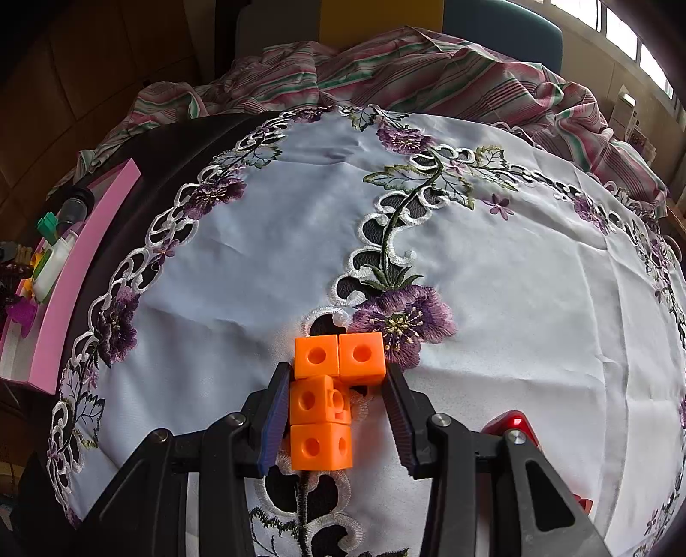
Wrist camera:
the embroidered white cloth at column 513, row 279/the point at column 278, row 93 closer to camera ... embroidered white cloth at column 513, row 279
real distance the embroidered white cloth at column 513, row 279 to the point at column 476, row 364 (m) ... 0.071
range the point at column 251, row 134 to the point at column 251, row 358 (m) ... 0.276
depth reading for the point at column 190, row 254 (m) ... 0.169
